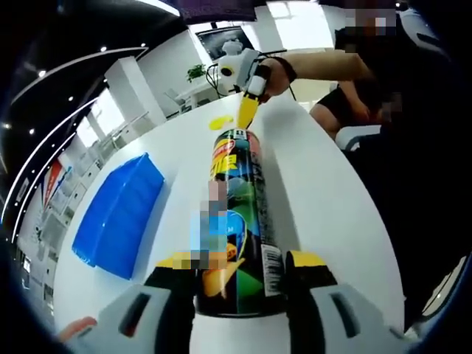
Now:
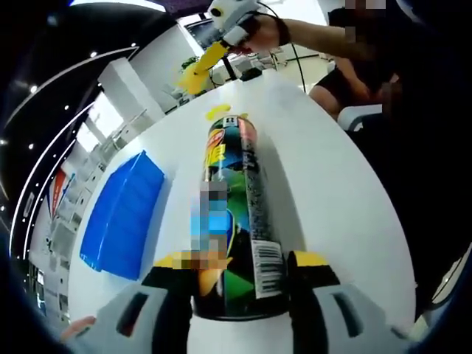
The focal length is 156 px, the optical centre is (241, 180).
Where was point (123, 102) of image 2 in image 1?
[126, 101]
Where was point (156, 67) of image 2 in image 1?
[162, 71]
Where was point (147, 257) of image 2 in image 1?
[142, 256]
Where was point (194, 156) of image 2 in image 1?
[196, 163]
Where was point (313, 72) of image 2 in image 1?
[316, 89]
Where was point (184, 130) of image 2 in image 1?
[187, 137]
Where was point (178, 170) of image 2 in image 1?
[177, 176]
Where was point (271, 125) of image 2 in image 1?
[273, 140]
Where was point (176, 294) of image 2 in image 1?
on the gripper
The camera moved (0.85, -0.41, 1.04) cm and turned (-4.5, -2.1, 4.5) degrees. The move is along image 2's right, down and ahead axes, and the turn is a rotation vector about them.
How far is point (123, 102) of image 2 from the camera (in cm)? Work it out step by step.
Same point in image 1: (126, 101)
Lens distortion: too large to triangulate
Depth ≈ 291.6 cm
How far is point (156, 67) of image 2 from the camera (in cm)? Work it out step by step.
Same point in image 1: (162, 71)
Lens distortion: too large to triangulate
Depth ≈ 321.4 cm
